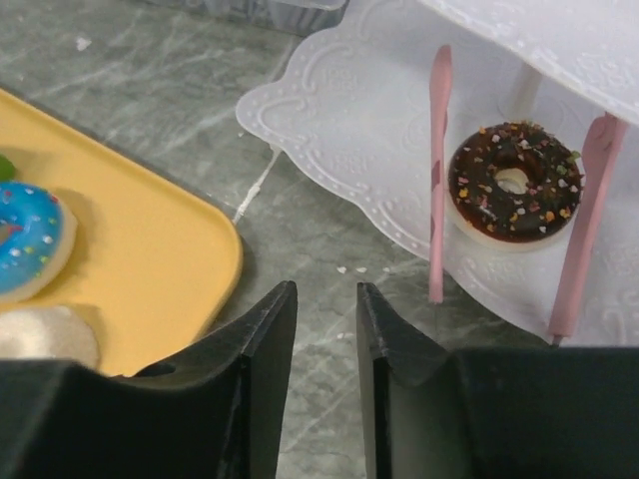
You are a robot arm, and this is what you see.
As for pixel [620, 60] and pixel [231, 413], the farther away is pixel [620, 60].
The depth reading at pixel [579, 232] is 19.0 centimetres.
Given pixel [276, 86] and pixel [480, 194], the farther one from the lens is pixel [276, 86].
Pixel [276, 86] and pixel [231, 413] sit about 22.3 centimetres from each other.
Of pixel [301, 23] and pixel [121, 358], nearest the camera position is pixel [121, 358].
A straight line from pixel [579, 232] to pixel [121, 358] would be 23.5 centimetres long.
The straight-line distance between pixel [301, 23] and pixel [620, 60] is 22.1 centimetres.
